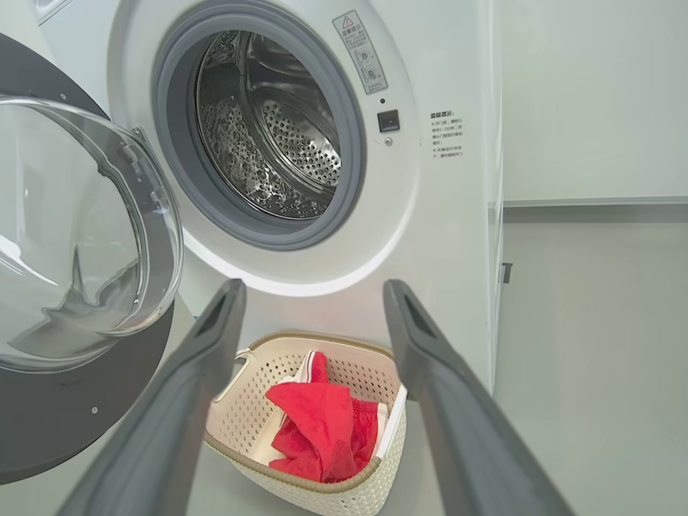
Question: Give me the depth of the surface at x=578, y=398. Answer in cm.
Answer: 57 cm

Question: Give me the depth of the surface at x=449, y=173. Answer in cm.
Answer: 39 cm

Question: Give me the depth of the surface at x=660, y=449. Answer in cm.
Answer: 48 cm

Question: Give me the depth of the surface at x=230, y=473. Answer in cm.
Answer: 56 cm

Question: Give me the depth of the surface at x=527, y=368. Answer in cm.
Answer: 64 cm

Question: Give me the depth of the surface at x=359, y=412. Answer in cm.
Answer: 52 cm

